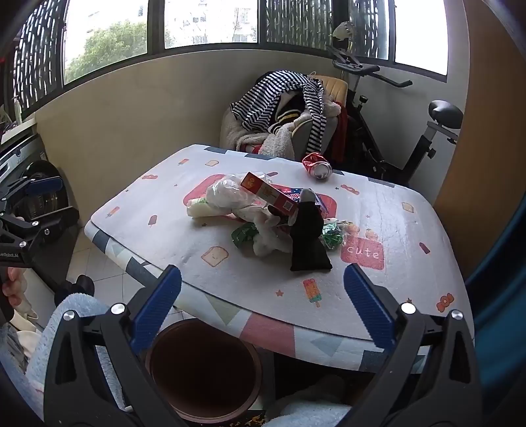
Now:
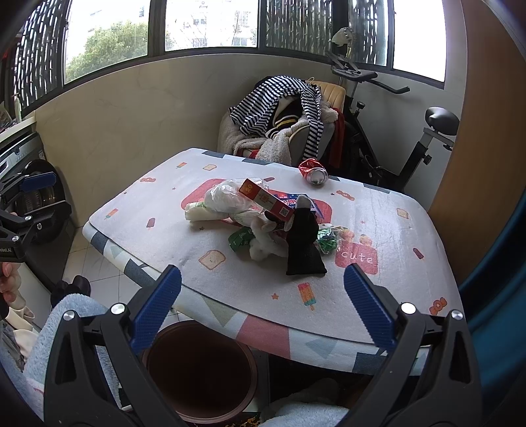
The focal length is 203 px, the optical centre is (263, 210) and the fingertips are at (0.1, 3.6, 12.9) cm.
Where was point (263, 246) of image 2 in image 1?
[266, 242]
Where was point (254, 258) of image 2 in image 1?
[257, 254]
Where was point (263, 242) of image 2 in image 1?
[267, 237]
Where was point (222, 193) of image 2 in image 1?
[224, 188]
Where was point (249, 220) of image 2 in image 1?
[252, 215]
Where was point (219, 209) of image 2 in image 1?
[221, 204]
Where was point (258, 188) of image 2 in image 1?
[260, 182]
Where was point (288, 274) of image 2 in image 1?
[292, 270]
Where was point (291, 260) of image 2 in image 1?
[296, 256]
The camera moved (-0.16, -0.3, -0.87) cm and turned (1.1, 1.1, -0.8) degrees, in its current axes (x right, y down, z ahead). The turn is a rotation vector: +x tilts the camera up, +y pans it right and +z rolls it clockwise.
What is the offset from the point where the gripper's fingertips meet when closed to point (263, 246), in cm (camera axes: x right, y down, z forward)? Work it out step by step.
In image 1: (266, 242)
Lens distortion: small
Corrected for the turn = (266, 242) rotated by (-1.1, -1.1, 0.8) degrees = (262, 246)
Disparity in x = 262 - 263 = -1 px, too small to triangulate
Depth ≈ 35.4 cm
Right of the camera = (x - centre x) × depth / focal length = (263 - 263) × 35.4 / 203 = 0.0 cm
Down from the camera = (y - centre y) × depth / focal length = (246 - 210) × 35.4 / 203 = 6.3 cm
Offset = (right, down, depth) - fingertips = (0.0, 6.3, 35.4) - (0.1, 3.6, 12.9) = (-0.1, 2.7, 22.5) cm
Between the fingers? no
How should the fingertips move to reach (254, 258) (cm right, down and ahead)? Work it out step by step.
In image 1: (257, 254)
Lens distortion: small
Corrected for the turn = (257, 254) rotated by (-1.1, -1.1, 0.8) degrees = (252, 258)
Disparity in x = 252 - 254 = -2 px, too small to triangulate
Depth ≈ 36.5 cm
Right of the camera ≈ -1.7 cm
Down from the camera ≈ 8.8 cm
Offset = (right, down, depth) - fingertips = (-1.7, 8.8, 36.5) - (0.1, 3.6, 12.9) = (-1.8, 5.2, 23.6) cm
Between the fingers? no
